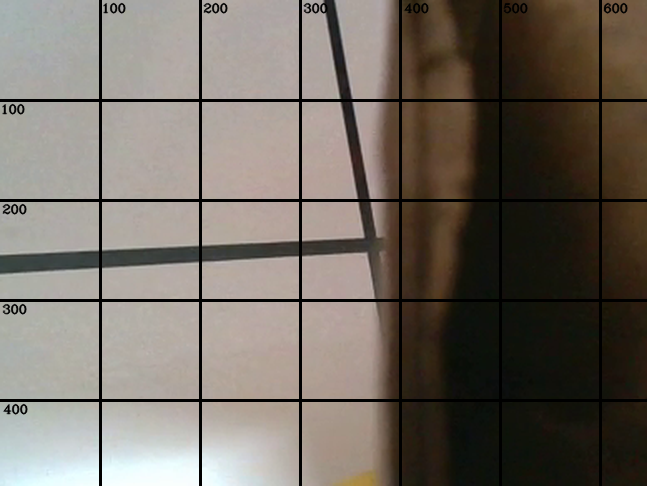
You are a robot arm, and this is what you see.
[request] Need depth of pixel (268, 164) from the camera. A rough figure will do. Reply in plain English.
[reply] The distance between the lens and pixel (268, 164) is 18 cm.
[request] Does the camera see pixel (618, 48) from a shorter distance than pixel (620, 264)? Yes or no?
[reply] no
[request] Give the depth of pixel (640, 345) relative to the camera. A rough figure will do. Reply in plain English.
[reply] From where the picture was taken, pixel (640, 345) is about 16 cm away.
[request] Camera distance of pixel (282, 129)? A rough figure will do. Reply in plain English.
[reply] From the lens, pixel (282, 129) is about 18 cm away.
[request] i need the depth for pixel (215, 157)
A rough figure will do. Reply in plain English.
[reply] The scene depth at pixel (215, 157) is 17 cm.
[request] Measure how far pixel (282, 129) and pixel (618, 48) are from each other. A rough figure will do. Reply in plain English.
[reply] Taking depth into account, pixel (282, 129) and pixel (618, 48) are 11 cm apart.
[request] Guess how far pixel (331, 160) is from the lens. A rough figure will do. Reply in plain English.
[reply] The estimated depth of pixel (331, 160) from the camera is 18 cm.
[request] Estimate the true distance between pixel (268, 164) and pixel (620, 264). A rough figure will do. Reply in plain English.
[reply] Measured point to point, pixel (268, 164) and pixel (620, 264) are 10 cm apart.
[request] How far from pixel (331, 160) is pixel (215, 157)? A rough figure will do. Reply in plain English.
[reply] The vector from pixel (215, 157) to pixel (331, 160) has a length of 3 cm.
